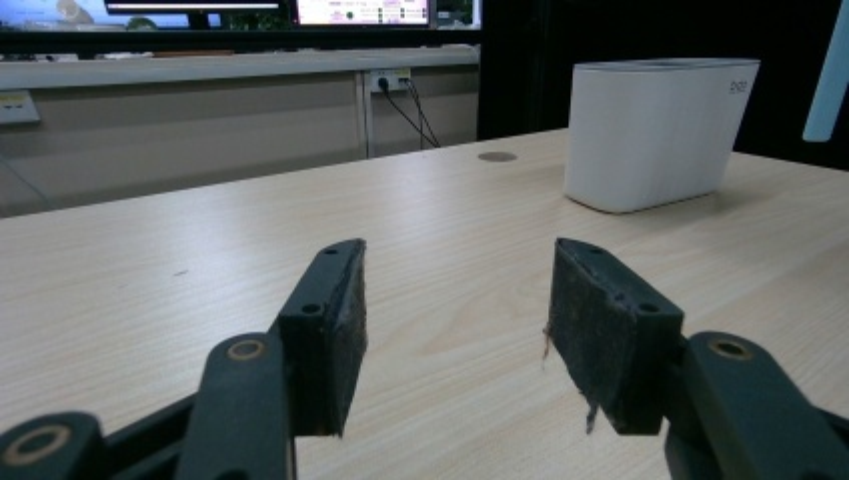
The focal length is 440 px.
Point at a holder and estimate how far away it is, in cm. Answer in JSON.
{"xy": [657, 137], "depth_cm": 33.0}
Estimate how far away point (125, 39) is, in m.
0.863
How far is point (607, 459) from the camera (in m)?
0.152
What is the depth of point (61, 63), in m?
1.200
